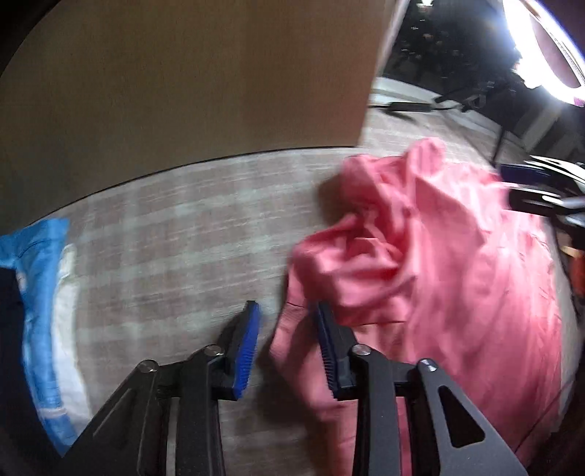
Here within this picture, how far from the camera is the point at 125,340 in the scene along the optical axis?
0.313 feet

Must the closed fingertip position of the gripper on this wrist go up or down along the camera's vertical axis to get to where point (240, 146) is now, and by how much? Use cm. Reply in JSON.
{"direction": "up", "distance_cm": 11.9}

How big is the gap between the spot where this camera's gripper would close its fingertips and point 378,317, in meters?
0.052

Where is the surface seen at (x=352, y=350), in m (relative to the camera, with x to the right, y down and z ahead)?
(0.023, 0.039, 0.074)

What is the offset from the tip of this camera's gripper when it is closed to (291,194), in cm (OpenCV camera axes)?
(0.1, -6.9, 2.1)

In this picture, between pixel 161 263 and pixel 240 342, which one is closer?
pixel 240 342

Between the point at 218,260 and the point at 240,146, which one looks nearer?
the point at 218,260

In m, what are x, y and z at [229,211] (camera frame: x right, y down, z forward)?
(-0.039, -0.022, 0.139)

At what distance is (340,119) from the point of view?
178 millimetres

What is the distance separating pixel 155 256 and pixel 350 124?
193mm

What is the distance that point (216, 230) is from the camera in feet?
0.434

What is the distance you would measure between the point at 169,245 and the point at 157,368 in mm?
81

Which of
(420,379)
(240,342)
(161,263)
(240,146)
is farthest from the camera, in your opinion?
(240,146)

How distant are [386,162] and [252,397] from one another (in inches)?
6.94

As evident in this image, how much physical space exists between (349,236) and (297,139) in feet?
0.354

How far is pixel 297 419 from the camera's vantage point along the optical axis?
93 mm

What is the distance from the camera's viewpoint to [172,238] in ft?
0.412

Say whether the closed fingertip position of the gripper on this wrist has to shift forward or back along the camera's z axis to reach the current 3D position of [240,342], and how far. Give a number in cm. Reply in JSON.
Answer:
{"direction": "back", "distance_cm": 5.0}

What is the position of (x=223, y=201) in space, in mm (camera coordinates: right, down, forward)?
(-44, -29, 141)

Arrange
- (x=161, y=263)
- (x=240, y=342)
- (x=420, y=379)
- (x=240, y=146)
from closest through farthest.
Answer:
(x=420, y=379) → (x=240, y=342) → (x=161, y=263) → (x=240, y=146)

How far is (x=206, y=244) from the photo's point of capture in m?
0.127

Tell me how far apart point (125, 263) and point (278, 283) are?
99 millimetres

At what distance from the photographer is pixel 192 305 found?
4.37 inches

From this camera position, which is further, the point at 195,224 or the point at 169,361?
the point at 195,224

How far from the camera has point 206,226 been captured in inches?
5.21

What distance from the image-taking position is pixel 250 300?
0.379 ft

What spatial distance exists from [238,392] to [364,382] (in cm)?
4.2
